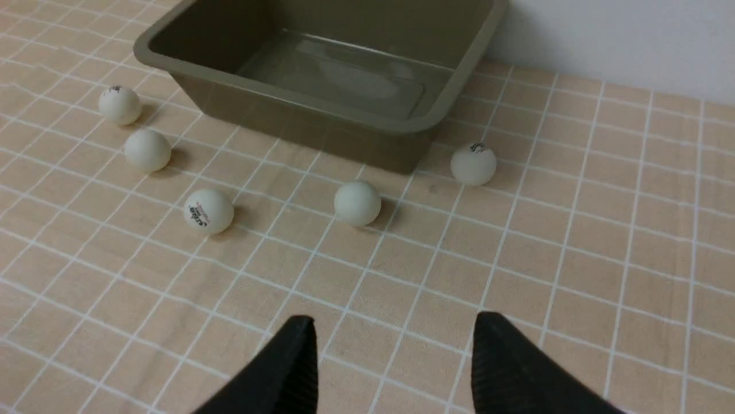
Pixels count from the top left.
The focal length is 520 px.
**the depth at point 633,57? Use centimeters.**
52.9

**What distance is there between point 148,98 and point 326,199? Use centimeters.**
25.5

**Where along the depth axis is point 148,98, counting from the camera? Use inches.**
22.6

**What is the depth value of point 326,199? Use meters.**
0.474

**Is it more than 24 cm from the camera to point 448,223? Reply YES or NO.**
YES

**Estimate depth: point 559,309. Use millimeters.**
397

